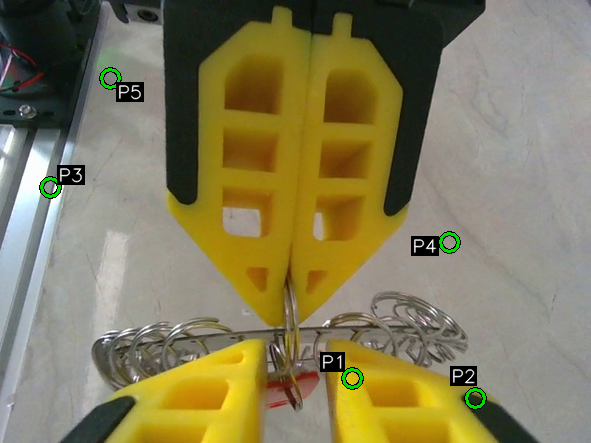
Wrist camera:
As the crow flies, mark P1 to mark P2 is 0.021 m.
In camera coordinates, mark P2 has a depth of 0.062 m.
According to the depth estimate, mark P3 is 0.328 m from the camera.
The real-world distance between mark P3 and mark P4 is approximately 0.376 m.
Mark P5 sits 0.393 m from the camera.
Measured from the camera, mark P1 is 0.069 m away.
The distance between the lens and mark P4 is 0.348 m.
